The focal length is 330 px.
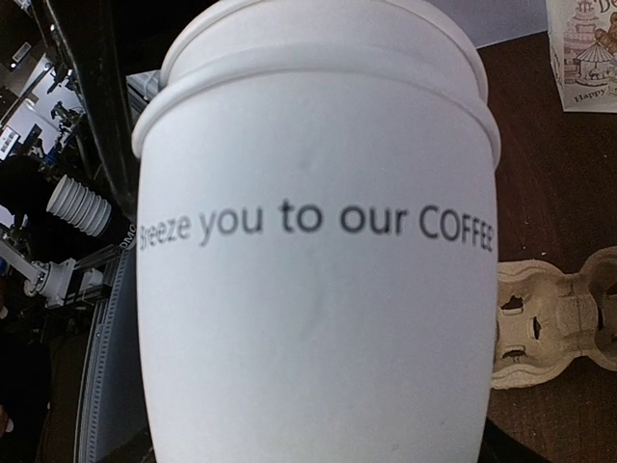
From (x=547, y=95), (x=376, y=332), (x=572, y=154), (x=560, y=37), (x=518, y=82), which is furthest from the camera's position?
(x=518, y=82)

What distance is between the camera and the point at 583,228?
0.25 m

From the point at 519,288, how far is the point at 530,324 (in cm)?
3.8

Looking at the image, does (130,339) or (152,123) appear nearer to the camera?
(152,123)

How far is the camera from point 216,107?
0.04 m

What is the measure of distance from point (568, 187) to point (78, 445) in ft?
3.16

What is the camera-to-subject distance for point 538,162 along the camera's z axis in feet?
1.02

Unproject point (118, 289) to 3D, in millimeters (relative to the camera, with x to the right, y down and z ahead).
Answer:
(-431, 134, 627)

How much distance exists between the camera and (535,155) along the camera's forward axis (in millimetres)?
316

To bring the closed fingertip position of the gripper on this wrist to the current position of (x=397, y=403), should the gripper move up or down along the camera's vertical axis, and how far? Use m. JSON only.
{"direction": "up", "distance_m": 0.033}

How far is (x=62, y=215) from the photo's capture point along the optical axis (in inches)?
21.22

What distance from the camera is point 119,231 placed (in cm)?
63.6

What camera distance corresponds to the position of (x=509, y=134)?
1.137 feet

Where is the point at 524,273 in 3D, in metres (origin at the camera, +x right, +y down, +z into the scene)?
(0.180, 0.038, 0.237)

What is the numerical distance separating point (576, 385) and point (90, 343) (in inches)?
33.94

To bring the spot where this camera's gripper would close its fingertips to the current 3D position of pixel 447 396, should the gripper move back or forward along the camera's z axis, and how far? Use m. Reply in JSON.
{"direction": "back", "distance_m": 0.053}

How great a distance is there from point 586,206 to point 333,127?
0.36 m

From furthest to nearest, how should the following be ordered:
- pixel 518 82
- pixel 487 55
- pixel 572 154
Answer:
1. pixel 487 55
2. pixel 518 82
3. pixel 572 154

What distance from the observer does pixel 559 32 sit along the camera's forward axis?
0.792ft

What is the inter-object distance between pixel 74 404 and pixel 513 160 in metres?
0.95

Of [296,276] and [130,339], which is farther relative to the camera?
[130,339]

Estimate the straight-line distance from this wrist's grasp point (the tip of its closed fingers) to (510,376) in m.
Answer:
0.20

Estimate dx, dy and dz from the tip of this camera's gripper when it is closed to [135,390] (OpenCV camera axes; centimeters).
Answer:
(-30.7, 22.1, 36.5)

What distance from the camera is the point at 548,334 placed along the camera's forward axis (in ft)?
0.73

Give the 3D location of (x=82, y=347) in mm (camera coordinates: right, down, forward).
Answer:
(-559, 287, 620)

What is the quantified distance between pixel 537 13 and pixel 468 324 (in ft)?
2.09

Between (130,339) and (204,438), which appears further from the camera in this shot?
(130,339)
